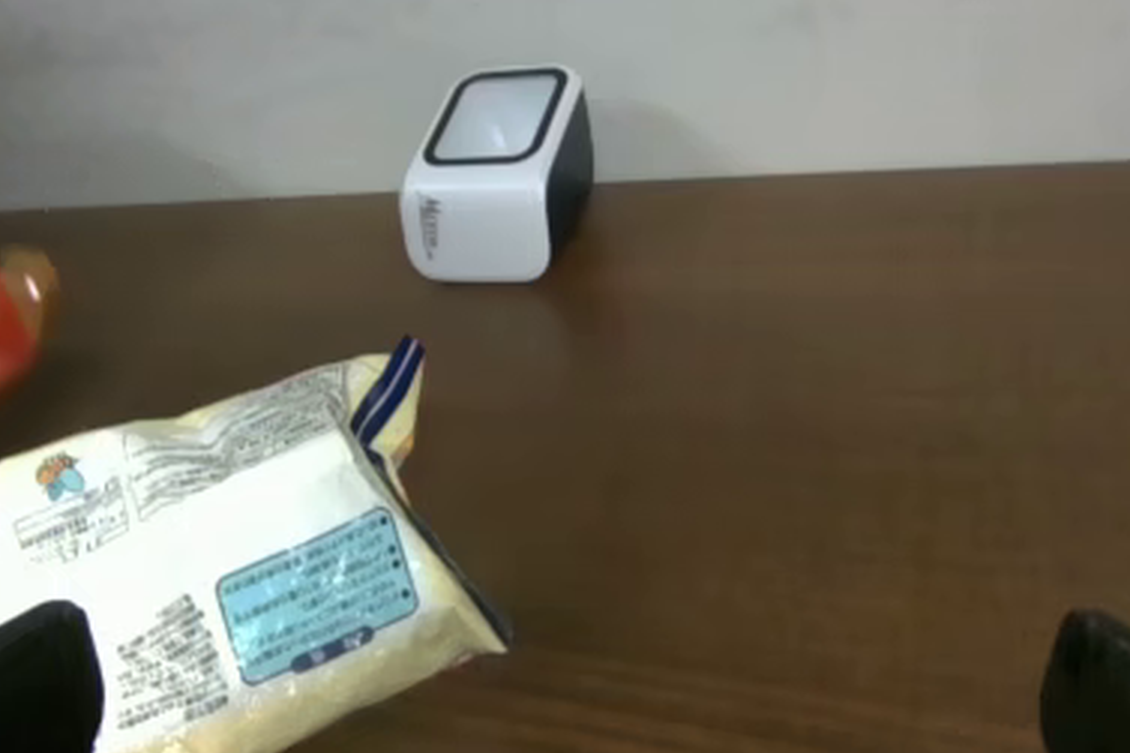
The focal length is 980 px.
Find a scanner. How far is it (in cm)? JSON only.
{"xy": [496, 181], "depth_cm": 53.9}
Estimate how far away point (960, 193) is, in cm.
57.4
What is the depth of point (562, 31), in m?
0.63
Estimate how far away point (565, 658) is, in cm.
32.1
